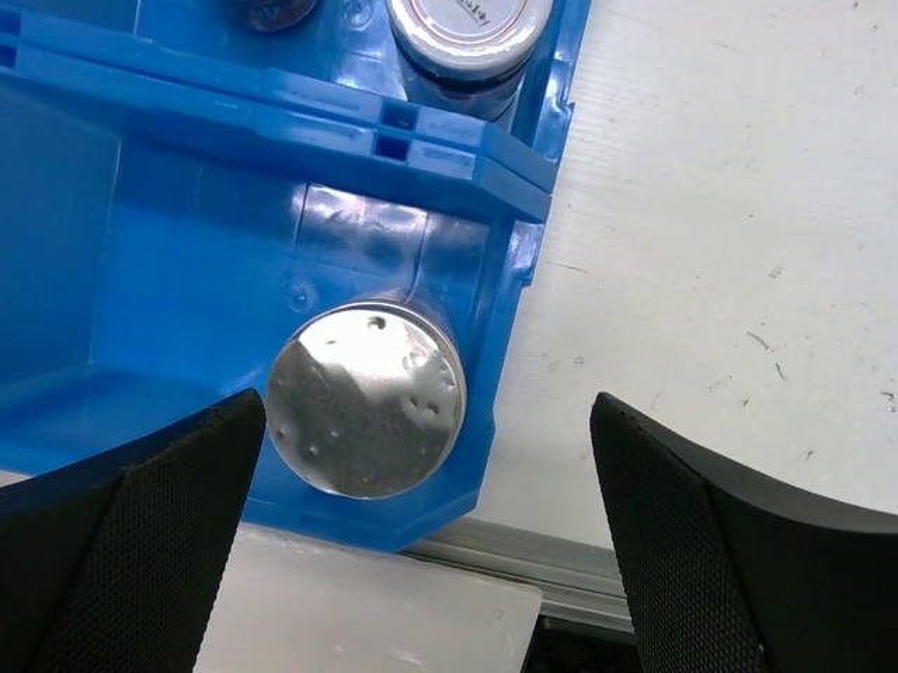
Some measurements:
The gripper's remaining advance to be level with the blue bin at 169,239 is 0.149 m.
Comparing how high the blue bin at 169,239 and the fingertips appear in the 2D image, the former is higher.
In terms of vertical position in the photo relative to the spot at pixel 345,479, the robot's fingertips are further up.
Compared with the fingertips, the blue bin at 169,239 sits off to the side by 0.147 m left.
